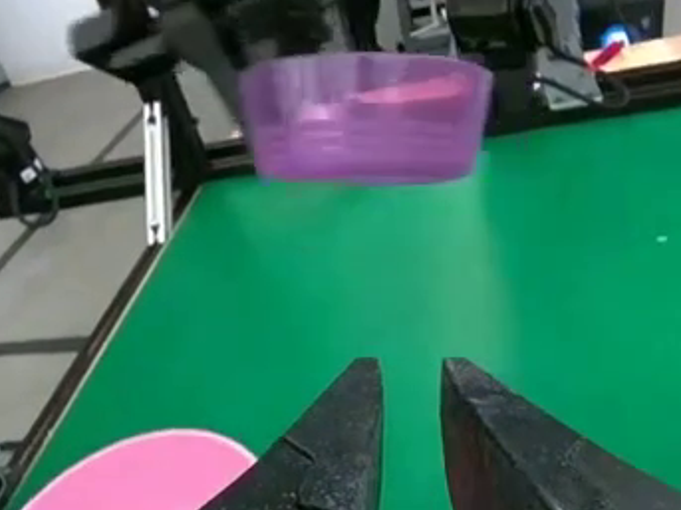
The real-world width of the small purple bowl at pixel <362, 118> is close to 2 in.
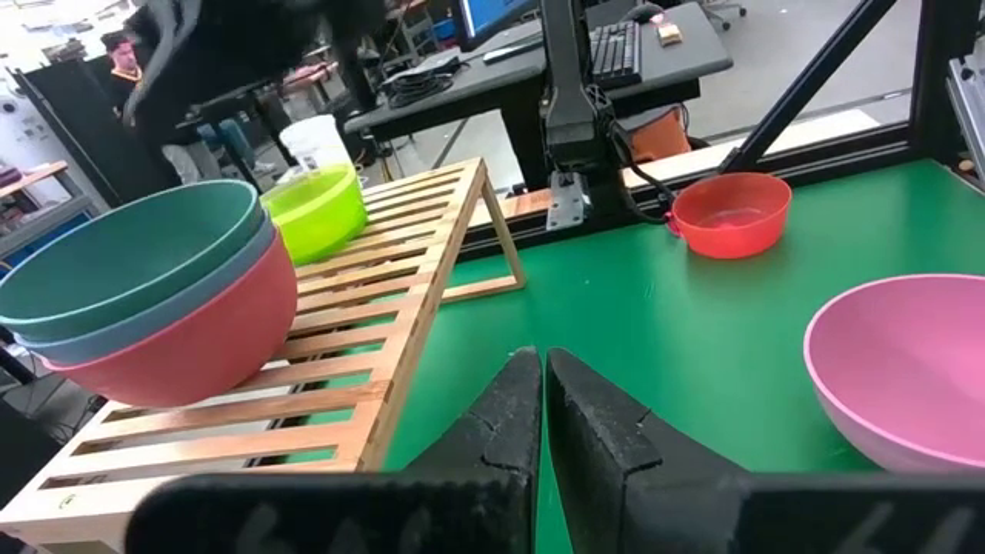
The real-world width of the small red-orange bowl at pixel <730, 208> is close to 5 in.
